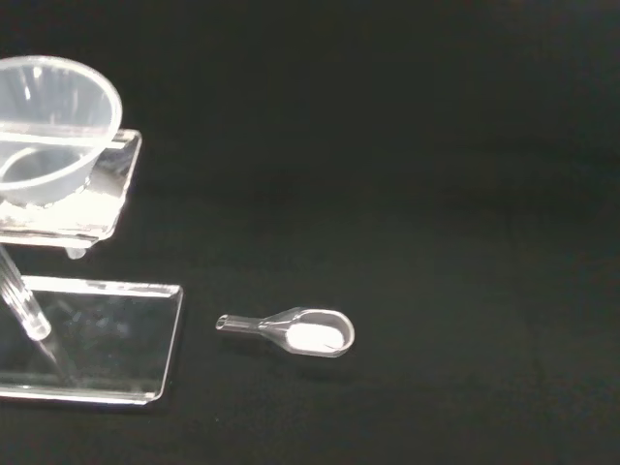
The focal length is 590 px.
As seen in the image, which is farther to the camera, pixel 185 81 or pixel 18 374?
pixel 185 81

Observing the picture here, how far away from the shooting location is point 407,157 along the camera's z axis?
23.71 inches

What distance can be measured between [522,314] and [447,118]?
0.799 feet

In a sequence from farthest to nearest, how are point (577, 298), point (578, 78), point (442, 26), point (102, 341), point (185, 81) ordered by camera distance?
point (442, 26) > point (578, 78) > point (185, 81) > point (577, 298) > point (102, 341)

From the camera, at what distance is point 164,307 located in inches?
18.64

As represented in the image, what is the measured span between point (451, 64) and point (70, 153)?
19.95 inches

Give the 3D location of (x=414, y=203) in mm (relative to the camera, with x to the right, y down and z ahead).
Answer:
(96, -28, 563)

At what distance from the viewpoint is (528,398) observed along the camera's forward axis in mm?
450

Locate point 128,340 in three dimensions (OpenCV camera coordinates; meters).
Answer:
(-0.141, 0.082, 0.454)

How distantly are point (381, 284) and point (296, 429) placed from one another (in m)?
0.14

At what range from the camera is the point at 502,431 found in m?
0.43

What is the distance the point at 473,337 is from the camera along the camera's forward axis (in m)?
0.48

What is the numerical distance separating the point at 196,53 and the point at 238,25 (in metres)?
0.07

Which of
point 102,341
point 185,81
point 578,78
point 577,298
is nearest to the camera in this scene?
point 102,341

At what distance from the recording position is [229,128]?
0.61m

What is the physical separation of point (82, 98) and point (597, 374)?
41.7cm

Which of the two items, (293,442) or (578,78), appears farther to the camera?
(578,78)

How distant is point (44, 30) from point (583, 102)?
62.2 cm

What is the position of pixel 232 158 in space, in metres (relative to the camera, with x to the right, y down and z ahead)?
(-0.080, -0.074, 0.584)

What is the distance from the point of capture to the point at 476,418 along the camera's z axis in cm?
43.7

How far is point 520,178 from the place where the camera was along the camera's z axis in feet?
1.95

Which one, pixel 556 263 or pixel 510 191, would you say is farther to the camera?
pixel 510 191

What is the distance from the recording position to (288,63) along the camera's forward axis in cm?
68.3
